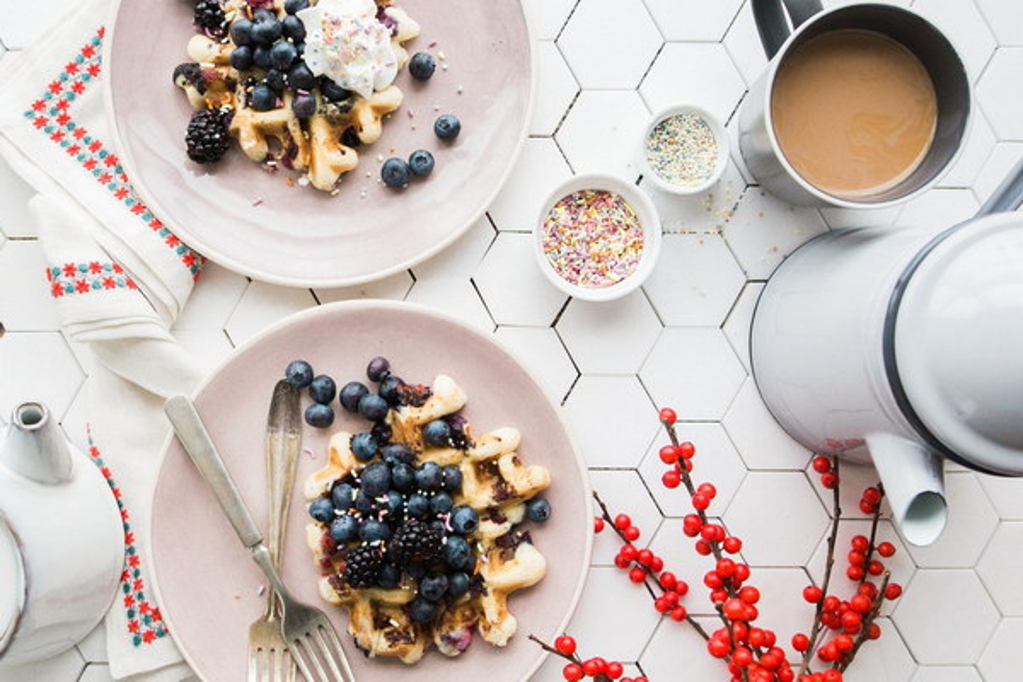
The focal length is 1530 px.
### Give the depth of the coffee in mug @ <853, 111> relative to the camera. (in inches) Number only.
31

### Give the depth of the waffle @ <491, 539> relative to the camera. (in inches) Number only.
32

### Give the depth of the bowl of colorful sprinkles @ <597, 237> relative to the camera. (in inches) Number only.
33

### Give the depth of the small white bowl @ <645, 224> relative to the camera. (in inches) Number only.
33

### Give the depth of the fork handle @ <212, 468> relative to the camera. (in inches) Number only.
32

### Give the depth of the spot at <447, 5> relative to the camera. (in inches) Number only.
33

